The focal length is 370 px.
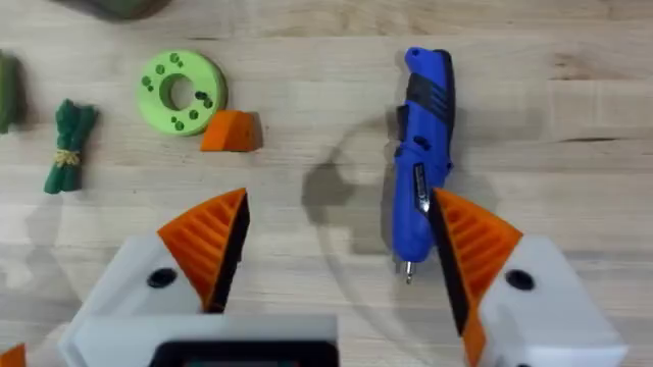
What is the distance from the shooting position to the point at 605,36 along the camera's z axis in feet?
1.188

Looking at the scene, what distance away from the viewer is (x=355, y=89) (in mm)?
386

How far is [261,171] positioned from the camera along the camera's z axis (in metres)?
0.400

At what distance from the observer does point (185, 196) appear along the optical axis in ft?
1.344

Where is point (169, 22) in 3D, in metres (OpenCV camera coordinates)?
(-0.171, -0.165, 0.398)

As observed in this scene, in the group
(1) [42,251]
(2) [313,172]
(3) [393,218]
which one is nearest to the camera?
(3) [393,218]

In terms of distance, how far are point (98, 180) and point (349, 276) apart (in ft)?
0.979

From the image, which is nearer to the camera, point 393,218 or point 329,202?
point 393,218

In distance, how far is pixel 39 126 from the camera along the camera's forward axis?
0.419m

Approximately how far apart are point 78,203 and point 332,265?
29.5cm

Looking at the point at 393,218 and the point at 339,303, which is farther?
the point at 339,303

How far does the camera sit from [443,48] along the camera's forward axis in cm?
37.5

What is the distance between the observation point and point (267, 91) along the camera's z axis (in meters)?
0.394

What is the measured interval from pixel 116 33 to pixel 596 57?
1.621ft

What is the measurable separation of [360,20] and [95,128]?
0.311 m

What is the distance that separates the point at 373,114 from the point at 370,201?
0.090 metres

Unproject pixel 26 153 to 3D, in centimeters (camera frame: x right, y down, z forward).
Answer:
(-34.5, -2.7, 42.2)

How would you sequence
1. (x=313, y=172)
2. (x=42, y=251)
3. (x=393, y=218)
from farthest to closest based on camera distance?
1. (x=42, y=251)
2. (x=313, y=172)
3. (x=393, y=218)

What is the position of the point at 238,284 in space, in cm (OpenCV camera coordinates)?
(-10.2, 11.9, 41.1)

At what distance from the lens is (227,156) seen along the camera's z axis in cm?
40.2

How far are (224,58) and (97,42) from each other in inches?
5.68

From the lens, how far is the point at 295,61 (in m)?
0.389
